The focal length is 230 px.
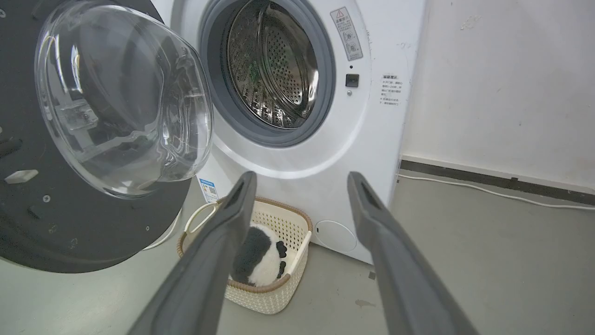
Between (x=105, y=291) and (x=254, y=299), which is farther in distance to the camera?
(x=105, y=291)

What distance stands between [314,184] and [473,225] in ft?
1.839

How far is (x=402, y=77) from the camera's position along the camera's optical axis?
0.343m

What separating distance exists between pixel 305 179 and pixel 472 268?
507mm

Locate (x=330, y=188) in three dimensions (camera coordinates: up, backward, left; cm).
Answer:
(-5.4, -51.9, -7.8)

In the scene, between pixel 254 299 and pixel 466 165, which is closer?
pixel 254 299

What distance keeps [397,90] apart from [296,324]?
20.62 inches

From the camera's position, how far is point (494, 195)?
2.650ft

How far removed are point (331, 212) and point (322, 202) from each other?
34mm

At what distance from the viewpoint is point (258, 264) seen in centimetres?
52.3

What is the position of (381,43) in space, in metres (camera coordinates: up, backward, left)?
(0.179, -0.334, -0.126)

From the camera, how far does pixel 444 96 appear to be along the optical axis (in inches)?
30.78

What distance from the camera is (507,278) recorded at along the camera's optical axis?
1.807ft

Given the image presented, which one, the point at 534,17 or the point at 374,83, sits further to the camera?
the point at 534,17

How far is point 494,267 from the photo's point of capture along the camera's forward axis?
58.2 cm

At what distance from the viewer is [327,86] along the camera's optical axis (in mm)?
423

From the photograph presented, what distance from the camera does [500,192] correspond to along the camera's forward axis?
0.812 meters
